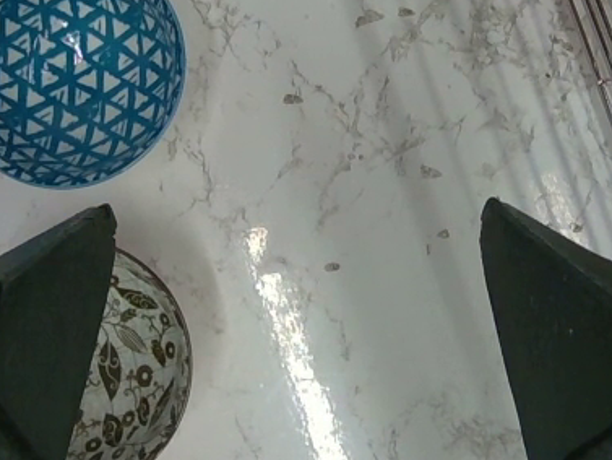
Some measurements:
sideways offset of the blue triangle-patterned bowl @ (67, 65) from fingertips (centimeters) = left by 12.9
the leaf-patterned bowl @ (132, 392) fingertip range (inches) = 9.2
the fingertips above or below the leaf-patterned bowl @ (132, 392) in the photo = above
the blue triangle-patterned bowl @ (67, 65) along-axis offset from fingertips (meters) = 0.174
